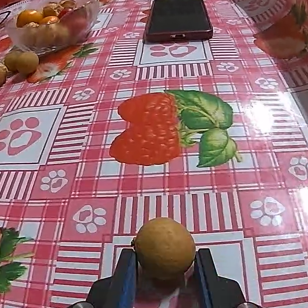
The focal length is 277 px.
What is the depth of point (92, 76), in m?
0.240
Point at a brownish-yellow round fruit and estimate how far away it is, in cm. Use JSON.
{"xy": [164, 253], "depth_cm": 10.6}
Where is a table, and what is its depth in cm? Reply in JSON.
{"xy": [252, 193], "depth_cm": 14.8}
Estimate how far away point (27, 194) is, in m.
0.162
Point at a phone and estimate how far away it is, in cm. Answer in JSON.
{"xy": [179, 19], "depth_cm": 28.9}
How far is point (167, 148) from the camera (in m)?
0.174
